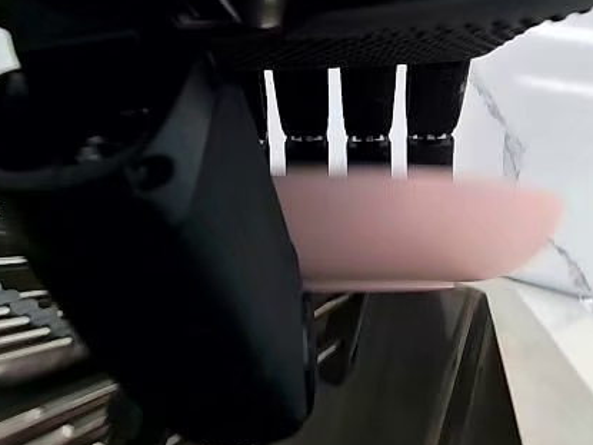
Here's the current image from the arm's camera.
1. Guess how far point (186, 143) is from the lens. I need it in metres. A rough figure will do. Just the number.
0.05
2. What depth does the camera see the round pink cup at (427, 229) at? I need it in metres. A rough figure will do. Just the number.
0.09
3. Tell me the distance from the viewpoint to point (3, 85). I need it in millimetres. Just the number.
52
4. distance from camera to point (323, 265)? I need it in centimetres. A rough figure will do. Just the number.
9
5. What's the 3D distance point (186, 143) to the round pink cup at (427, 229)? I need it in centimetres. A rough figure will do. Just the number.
5
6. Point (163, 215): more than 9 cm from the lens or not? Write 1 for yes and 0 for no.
0
